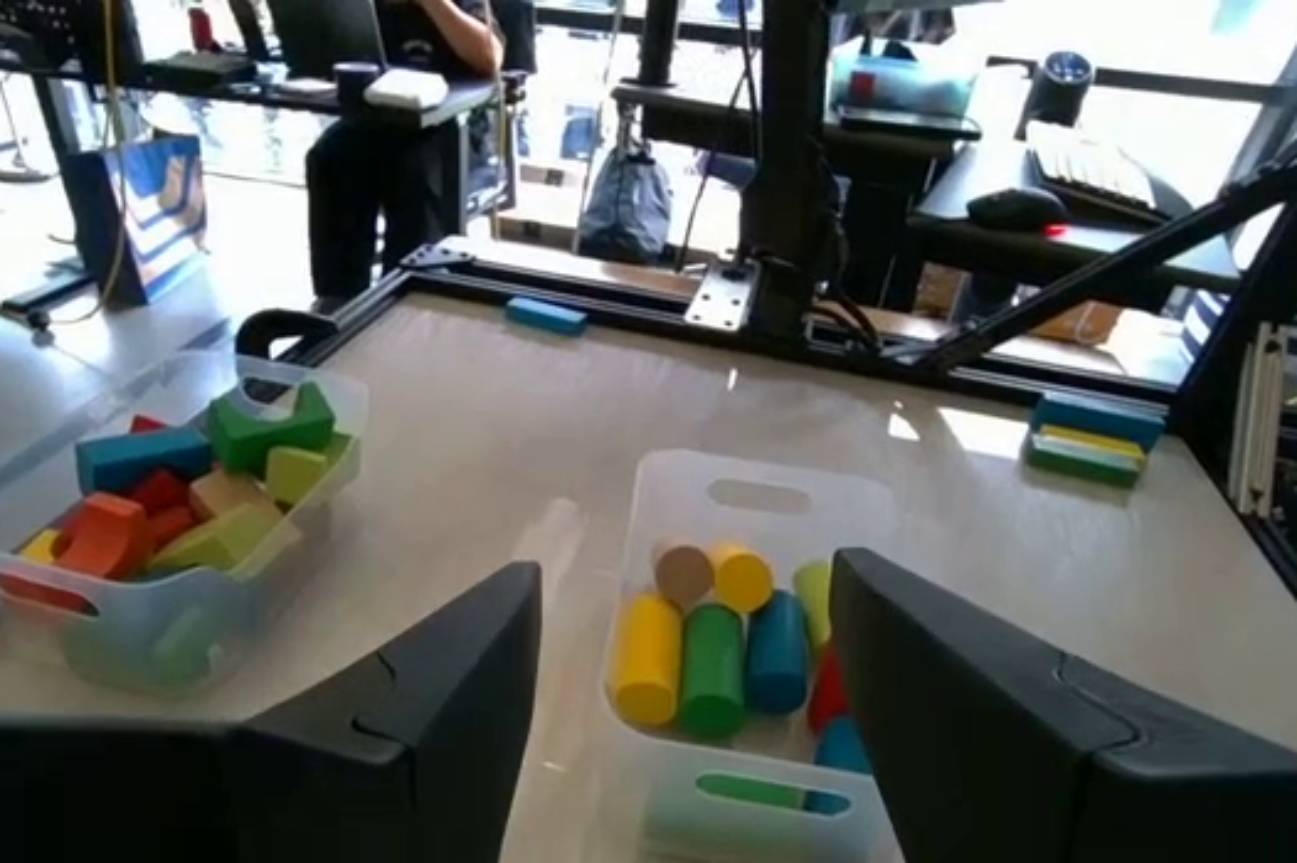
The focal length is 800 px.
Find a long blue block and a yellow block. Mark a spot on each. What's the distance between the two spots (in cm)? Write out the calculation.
Long blue block: pixel (1073, 410), depth ≈ 63.8 cm
Yellow block: pixel (644, 657), depth ≈ 37.7 cm
Gap across the image ≈ 38.8 cm
Depth gap = 63.8 - 37.7 = 26.1 cm
Distance = √(gap across the image² + depth gap²) = √(38.8² + 26.1²) = 46.8 cm
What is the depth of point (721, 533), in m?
0.443
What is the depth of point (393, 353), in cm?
68.8
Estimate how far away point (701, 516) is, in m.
0.440
